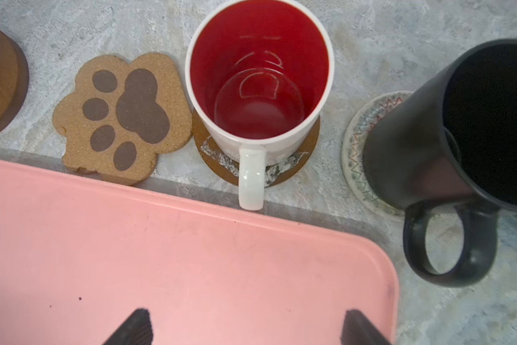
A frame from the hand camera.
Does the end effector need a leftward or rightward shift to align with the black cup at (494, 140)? right
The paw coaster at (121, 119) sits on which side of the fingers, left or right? left
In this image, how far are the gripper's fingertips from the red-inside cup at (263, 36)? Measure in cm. 16.7
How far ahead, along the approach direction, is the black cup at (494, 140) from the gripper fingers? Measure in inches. 4.7
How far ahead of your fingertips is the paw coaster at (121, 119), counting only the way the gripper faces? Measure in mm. 185
